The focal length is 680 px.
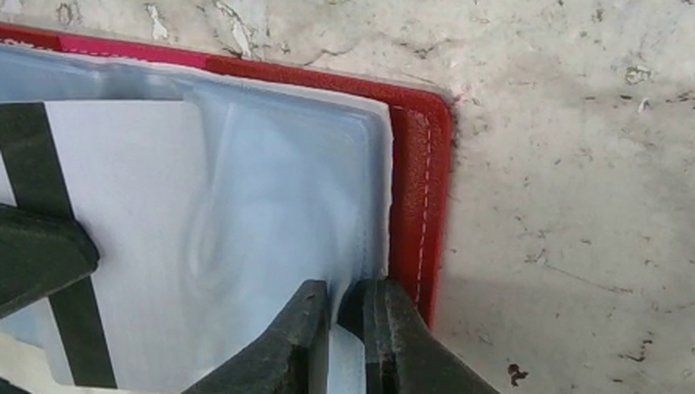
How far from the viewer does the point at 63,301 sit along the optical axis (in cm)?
18.6

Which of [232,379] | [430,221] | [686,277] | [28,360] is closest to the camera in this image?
[232,379]

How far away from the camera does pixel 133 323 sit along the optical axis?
7.25 inches

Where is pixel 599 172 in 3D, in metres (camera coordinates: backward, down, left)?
(-0.121, -0.005, -0.046)

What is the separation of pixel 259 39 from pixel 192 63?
0.065 feet

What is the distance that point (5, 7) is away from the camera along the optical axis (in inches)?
7.18

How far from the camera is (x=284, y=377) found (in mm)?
90

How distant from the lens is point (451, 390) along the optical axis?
84mm

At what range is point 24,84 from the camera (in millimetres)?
174

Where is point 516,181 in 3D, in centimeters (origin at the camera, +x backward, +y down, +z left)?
(-13.0, -0.3, -3.3)

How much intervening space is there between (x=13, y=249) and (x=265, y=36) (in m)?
0.081

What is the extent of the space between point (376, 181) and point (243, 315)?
2.16 inches

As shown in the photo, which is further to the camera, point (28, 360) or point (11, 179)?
point (28, 360)

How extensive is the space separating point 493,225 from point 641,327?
1.37 inches

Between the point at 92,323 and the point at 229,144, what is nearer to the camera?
the point at 229,144

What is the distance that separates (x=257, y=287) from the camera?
16.3 centimetres

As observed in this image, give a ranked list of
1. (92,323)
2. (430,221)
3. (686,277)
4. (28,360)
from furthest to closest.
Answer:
(28,360) > (92,323) > (430,221) > (686,277)

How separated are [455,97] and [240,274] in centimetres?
6.9

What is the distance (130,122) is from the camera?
0.515 feet

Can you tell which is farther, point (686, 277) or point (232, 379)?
point (686, 277)

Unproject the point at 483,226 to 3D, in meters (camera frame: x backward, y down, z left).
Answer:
(-0.136, 0.006, -0.028)

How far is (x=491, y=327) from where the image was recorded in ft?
0.473
